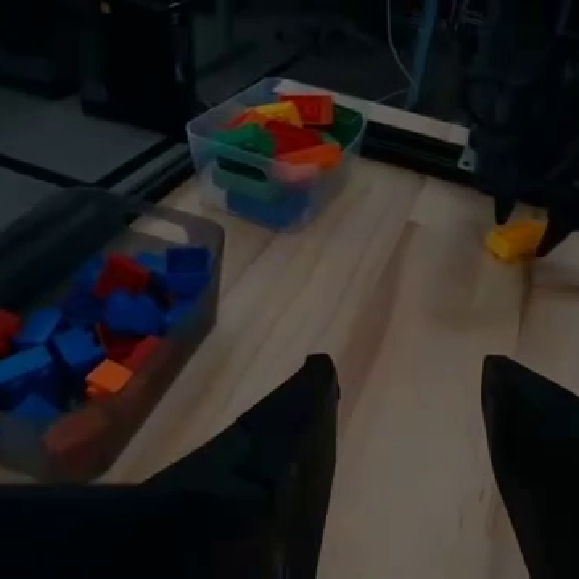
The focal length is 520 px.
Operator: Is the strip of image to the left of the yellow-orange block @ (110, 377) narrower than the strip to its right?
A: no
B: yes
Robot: B
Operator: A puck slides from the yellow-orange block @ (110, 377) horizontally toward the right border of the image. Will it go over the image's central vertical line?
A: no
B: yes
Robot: B
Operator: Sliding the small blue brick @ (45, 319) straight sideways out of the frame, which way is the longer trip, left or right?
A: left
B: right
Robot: B
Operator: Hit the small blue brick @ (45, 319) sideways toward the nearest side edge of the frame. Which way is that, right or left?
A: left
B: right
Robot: A
